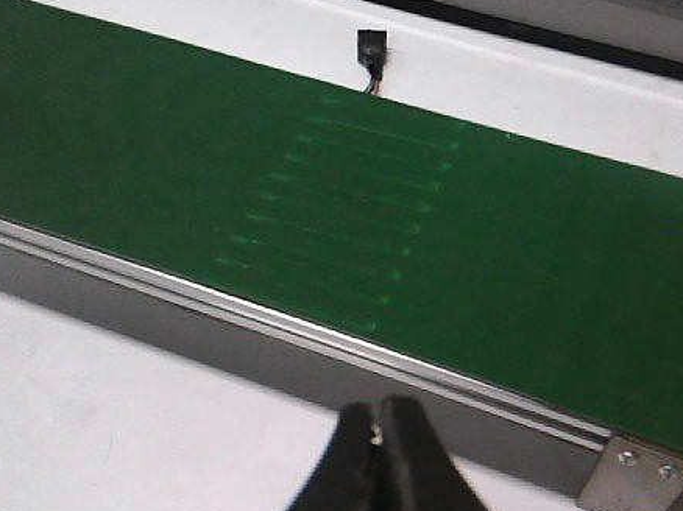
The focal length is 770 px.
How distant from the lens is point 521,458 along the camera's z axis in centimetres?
33.7

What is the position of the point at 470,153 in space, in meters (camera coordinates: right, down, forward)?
(0.065, -0.051, 0.383)

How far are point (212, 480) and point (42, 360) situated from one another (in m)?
0.112

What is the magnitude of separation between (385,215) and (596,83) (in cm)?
24.5

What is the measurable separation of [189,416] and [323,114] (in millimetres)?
167

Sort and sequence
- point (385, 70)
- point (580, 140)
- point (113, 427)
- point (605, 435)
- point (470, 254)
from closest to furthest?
point (605, 435) < point (470, 254) < point (113, 427) < point (580, 140) < point (385, 70)

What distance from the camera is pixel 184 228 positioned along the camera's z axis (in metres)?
0.357

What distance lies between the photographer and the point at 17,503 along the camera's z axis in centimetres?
35.0

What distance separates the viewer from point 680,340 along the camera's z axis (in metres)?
0.314

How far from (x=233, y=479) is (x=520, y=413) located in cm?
13.6

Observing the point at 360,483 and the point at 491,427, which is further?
the point at 491,427

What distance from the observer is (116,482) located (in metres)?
0.355

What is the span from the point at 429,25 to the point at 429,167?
8.90 inches

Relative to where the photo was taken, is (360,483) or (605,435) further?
(605,435)

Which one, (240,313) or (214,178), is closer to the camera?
(240,313)

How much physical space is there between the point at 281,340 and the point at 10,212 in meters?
0.142

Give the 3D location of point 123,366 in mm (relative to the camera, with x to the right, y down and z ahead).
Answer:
(-109, 56, 393)

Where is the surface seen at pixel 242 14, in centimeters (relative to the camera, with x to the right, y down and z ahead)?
(-7.3, -17.9, 57.7)

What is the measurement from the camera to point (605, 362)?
308 mm

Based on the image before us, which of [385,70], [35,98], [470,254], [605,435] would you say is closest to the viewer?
[605,435]

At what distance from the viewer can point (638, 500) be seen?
31.6 cm

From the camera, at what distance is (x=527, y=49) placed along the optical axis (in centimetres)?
54.7

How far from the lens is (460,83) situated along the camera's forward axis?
0.526 metres
